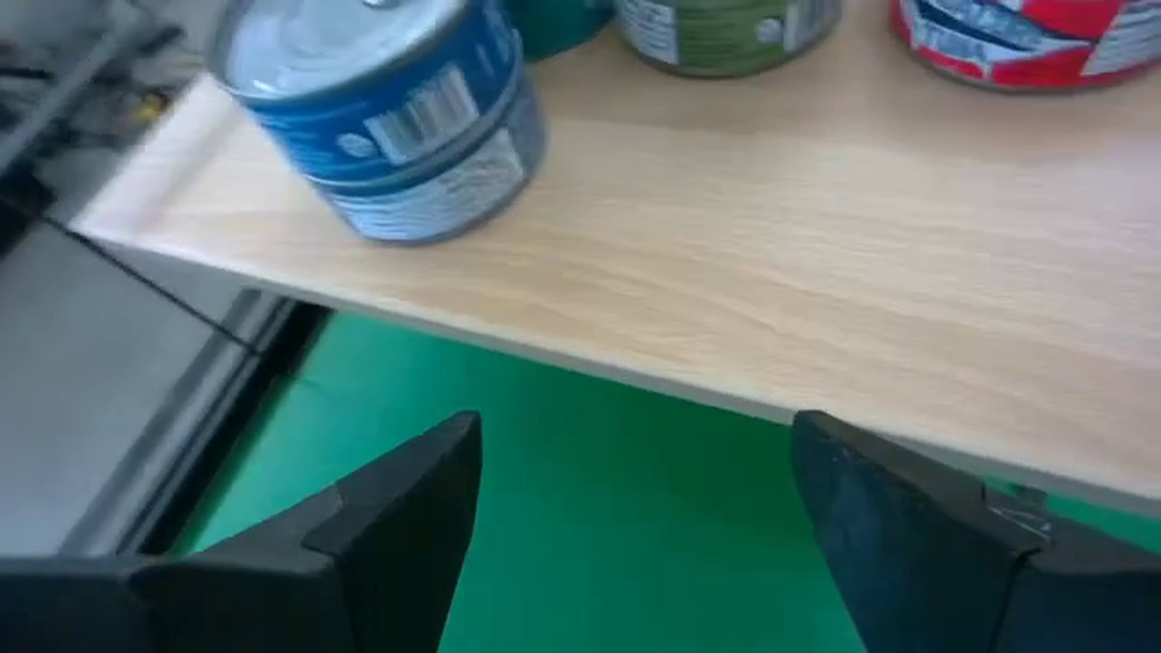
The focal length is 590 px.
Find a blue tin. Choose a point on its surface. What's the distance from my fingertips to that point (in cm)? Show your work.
Where the fingertips would meet: pixel (640, 435), depth: about 11.0 cm
Blue tin: pixel (380, 118), depth: about 15.4 cm
Ahead = object depth - fingertip depth = 15.4 - 11.0 = 4.4 cm
Right of the fingertips: about -6.4 cm
Down from the fingertips: about -7.5 cm
Distance = sqrt(ahead^2 + right^2 + down^2) = sqrt(4.4^2 + (-6.4)^2 + (-7.5)^2) = 10.8 cm
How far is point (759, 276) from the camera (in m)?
0.168
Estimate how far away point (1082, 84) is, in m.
0.169
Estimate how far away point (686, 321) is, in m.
0.166
